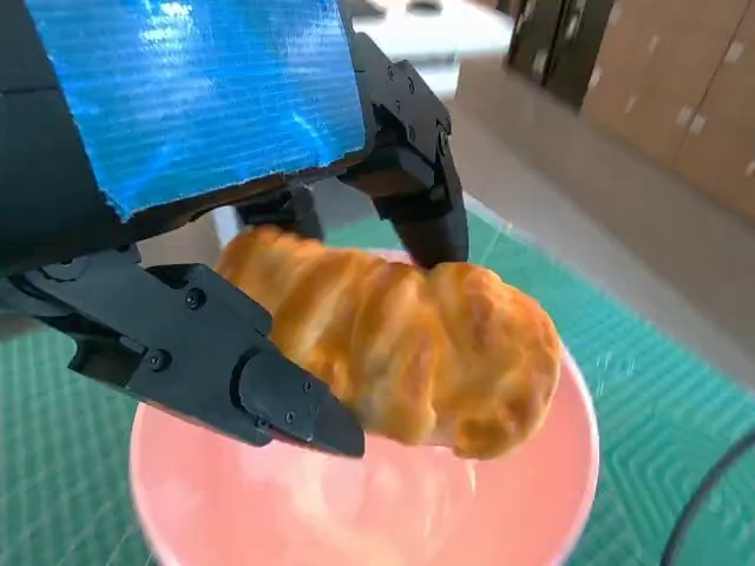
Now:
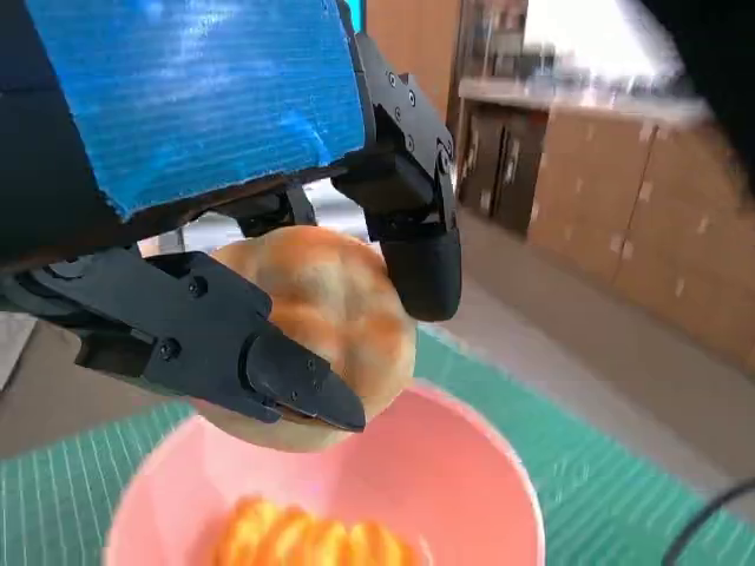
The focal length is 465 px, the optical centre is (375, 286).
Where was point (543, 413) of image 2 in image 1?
[591, 301]
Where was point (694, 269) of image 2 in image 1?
out of view
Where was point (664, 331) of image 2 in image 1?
[721, 217]
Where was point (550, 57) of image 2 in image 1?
out of view
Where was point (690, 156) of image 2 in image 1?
out of view
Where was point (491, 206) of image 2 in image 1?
[545, 71]
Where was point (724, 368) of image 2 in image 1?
out of view
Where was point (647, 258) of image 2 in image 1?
[717, 135]
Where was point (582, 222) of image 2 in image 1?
[648, 90]
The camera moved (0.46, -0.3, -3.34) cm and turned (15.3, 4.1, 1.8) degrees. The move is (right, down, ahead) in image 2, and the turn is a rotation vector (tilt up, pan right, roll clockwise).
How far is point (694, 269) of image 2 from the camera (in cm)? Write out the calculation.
Same point in image 1: out of view, so can't triangulate
Estimated depth: about 189.0 cm
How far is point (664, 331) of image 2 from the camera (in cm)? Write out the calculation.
Same point in image 1: (721, 217)
Lens distortion: small
Without the rotation = (721, 217) rotated by (-15.3, -4.1, -1.8) degrees = (670, 332)
Parallax in x = 670 - 664 = 6 px, too small to triangulate
Estimated depth: about 199.5 cm
